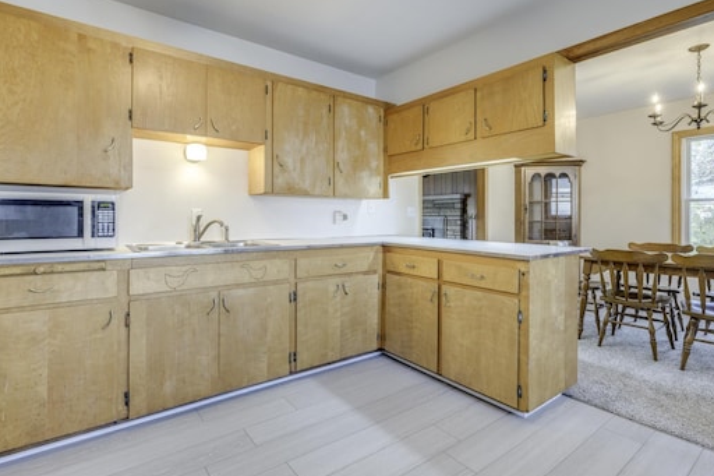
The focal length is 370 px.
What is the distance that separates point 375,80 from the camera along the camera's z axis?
3.76m

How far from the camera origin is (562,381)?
2335mm

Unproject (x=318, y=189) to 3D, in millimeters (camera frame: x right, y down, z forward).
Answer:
(-319, -405, 3014)

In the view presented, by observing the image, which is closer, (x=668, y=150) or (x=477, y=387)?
(x=477, y=387)

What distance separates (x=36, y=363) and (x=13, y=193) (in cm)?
83

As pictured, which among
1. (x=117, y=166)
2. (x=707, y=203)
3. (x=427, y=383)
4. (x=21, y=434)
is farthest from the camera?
(x=707, y=203)

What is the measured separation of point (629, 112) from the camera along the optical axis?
4773mm

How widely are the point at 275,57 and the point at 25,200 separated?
2063 millimetres

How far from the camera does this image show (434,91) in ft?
10.4

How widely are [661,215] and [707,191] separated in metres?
0.49

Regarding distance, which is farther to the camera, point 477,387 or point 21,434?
point 477,387

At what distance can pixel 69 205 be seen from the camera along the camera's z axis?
1918 millimetres

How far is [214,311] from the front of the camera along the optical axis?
2.23 meters

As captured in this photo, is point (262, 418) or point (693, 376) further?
point (693, 376)

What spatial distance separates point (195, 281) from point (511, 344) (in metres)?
1.86

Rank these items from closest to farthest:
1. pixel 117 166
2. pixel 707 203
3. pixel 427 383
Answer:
pixel 117 166 < pixel 427 383 < pixel 707 203

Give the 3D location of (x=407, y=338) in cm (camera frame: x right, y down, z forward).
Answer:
(38, 76, 282)

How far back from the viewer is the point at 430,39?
9.57 feet

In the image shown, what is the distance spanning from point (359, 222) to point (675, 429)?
8.63ft

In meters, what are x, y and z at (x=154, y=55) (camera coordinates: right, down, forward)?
(-1.26, -1.13, 2.22)

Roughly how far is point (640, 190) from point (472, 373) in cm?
404

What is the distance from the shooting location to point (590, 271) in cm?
366

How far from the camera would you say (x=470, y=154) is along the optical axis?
9.08 ft
